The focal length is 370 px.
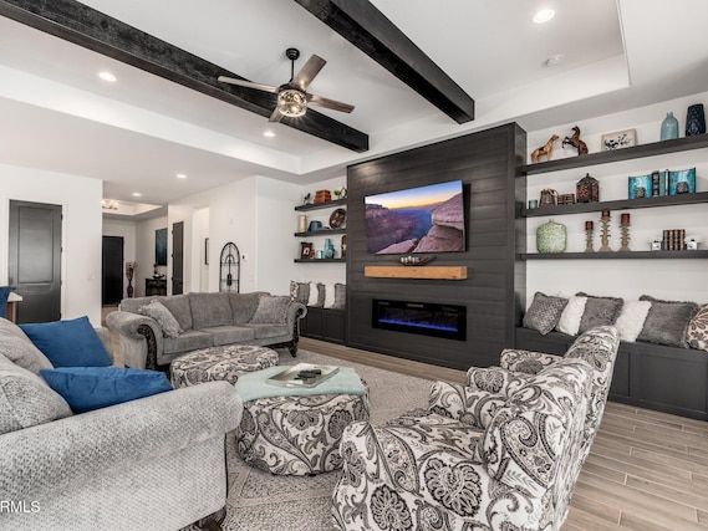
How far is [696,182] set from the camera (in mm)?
3494

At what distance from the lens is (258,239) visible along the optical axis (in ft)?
20.8

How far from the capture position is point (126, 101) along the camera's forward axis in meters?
4.16

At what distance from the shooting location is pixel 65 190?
20.2 ft

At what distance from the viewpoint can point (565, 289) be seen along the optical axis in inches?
166

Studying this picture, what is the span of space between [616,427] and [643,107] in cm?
309

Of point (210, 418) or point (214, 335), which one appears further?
point (214, 335)

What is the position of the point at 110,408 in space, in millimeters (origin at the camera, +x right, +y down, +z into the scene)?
(-849, 497, 1279)

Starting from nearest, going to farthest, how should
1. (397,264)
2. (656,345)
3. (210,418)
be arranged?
(210,418), (656,345), (397,264)

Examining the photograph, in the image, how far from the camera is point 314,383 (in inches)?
97.6

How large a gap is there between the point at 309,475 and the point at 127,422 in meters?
1.25

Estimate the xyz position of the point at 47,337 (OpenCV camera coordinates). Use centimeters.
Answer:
(-206, 48, 246)

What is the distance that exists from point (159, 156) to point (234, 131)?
1129 mm

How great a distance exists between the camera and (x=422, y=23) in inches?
116

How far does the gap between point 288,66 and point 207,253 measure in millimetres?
5418

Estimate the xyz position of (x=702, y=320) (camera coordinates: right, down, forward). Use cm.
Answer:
(290, 46, 314)

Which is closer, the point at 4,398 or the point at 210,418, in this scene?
the point at 4,398

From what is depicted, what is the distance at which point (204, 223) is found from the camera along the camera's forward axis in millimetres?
8315

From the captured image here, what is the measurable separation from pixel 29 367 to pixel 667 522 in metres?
3.16

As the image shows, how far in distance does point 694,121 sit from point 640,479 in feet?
10.2

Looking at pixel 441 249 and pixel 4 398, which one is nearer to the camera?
pixel 4 398

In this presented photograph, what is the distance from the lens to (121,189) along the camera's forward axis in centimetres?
733

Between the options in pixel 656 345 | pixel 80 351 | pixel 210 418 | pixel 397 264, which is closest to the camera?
pixel 210 418
